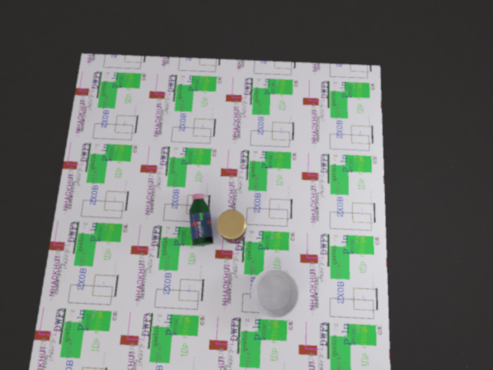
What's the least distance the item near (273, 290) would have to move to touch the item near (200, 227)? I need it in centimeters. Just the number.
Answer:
13.2
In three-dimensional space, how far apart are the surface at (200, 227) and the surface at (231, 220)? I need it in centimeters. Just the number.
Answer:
10.4
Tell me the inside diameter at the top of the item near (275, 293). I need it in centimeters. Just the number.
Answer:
10.7
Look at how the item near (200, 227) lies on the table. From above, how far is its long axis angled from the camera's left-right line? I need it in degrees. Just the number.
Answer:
83
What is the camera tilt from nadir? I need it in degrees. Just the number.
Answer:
14
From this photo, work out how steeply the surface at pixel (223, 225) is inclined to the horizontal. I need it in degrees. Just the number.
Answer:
1
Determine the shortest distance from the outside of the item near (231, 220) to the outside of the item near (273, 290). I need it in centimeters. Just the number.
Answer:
9.1
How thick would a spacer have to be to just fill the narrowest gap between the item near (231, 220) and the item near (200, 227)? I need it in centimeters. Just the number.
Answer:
1.8
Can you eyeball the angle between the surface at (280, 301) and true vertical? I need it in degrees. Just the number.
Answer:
90
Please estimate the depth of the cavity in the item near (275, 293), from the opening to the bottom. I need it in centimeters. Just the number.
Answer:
4.2
